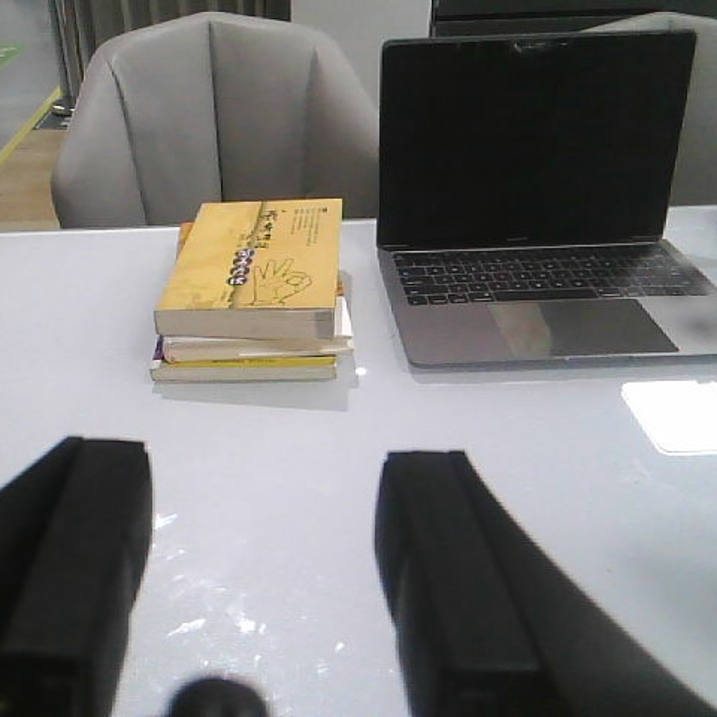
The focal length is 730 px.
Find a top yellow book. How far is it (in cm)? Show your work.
Location: (259, 262)
Edge pixels: (174, 268), (336, 268)
Apparent size = 336 − 174 = 162 px
Real size ≈ 14.4 cm
Depth = focal length × real size / apparent size = 730 × 14.4 / 162 = 64.9 cm
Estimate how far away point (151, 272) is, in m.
0.769
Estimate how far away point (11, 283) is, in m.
0.760
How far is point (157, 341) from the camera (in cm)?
66.1
